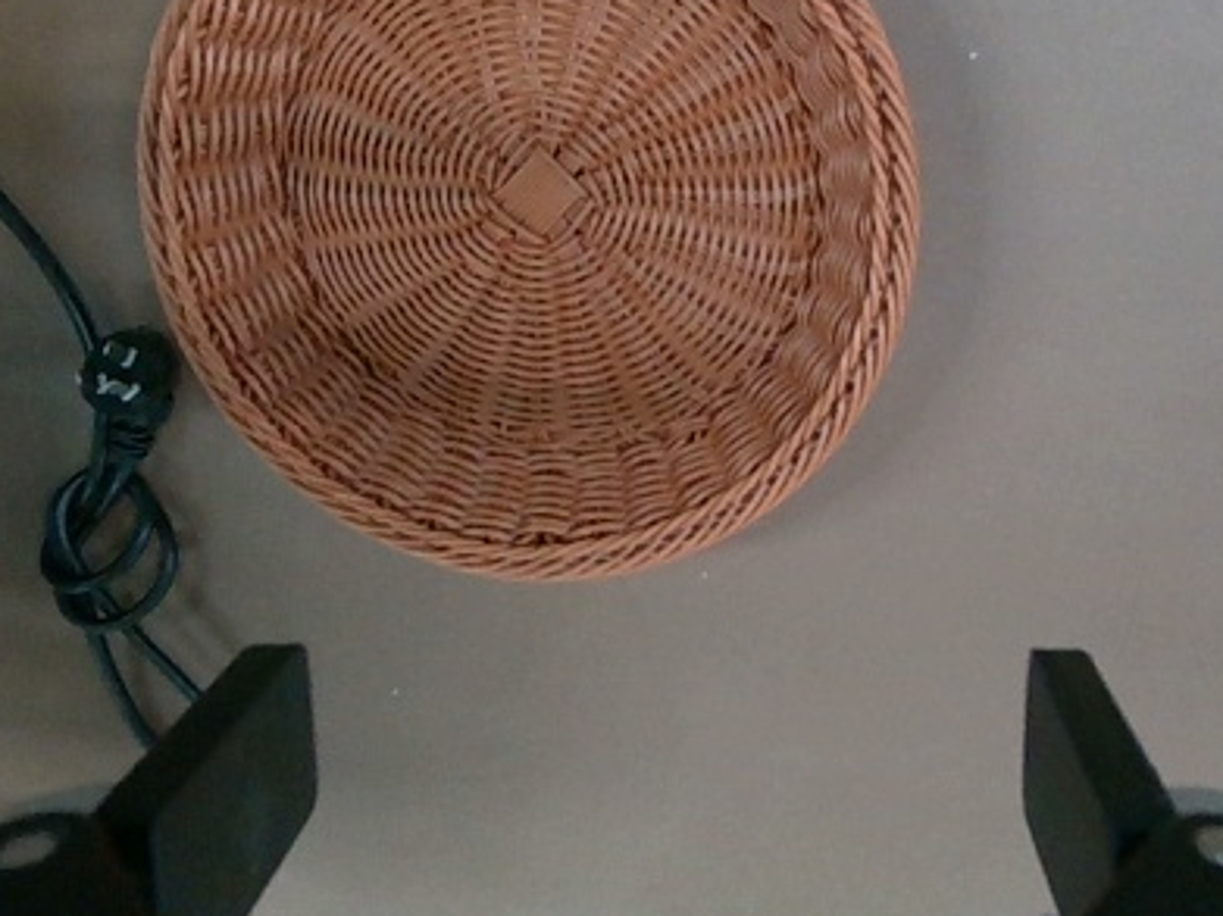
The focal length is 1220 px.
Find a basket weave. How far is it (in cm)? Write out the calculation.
Position in the image: (533, 176)
Opposite edges: (142, 182), (914, 182)
Span in pixels = 914 - 142 = 772 px
Actual span ≈ 28.7 cm
Depth = focal length * actual span / span in pixels = 1220 * 28.7 / 772 = 45.4 cm
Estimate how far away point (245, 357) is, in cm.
47.5
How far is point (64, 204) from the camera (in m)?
0.514
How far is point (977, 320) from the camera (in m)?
0.491
